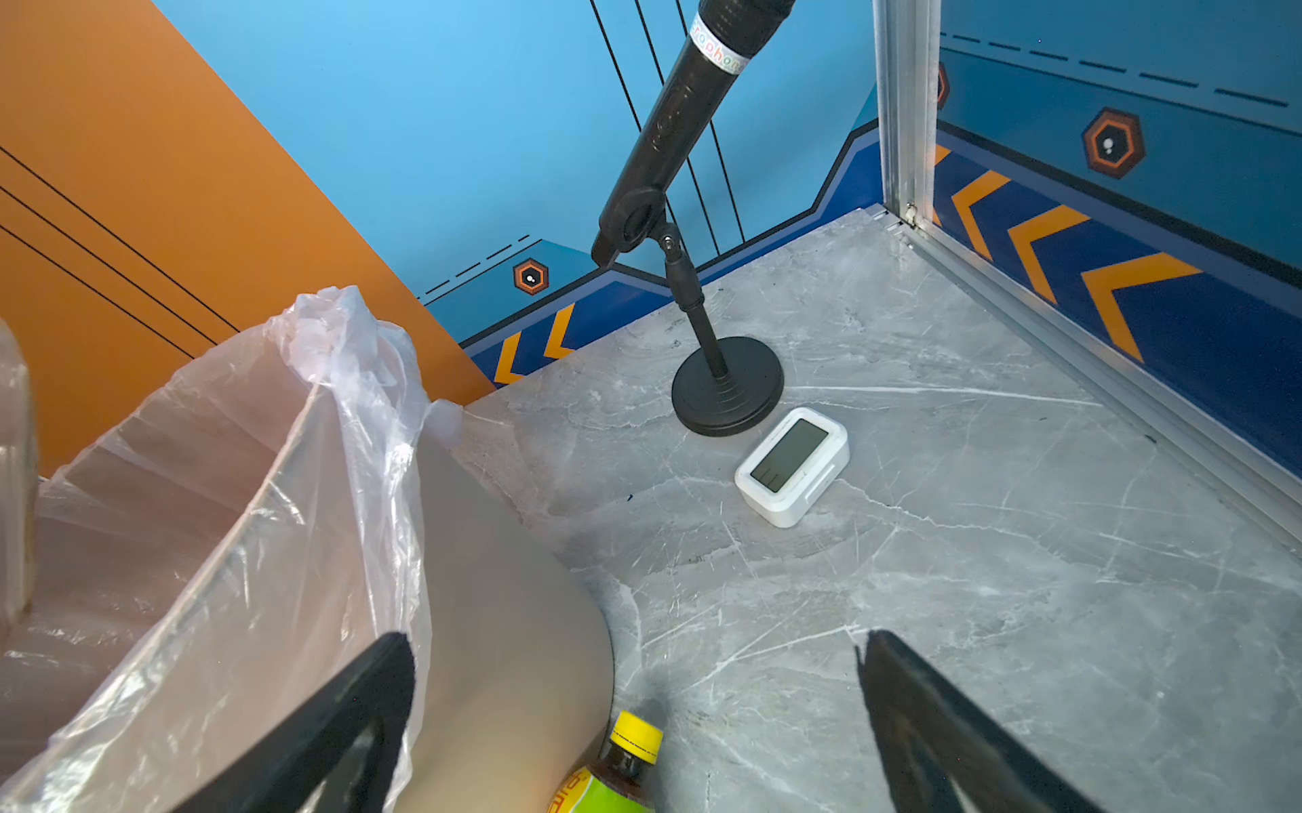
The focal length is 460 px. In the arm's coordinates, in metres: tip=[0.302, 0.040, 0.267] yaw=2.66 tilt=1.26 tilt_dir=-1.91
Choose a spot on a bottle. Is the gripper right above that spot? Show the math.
Bottle: at (603, 788)
Where the gripper would land: (817, 784)
Offset right in the picture ≈ -0.110 m
Offset up in the picture ≈ -0.001 m
Picture right, in the arm's axes = (cos(yaw), sin(yaw)) = (cos(2.66), sin(2.66)) = (-0.886, 0.463)
Picture up, in the arm's axes = (-sin(yaw), cos(yaw)) = (-0.463, -0.886)
Move = offset right × picture right + offset up × picture up = -0.110 × (-0.886, 0.463) + (-0.001) × (-0.463, -0.886) = (0.098, -0.050) m
Target = tip + move = (0.302, 0.040) + (0.098, -0.050) = (0.400, -0.010) m
Distance to move = √(0.098² + (-0.050)²) = 0.110 m
Lined up (within 0.02 m)? 0.110 ≥ 0.02, so no
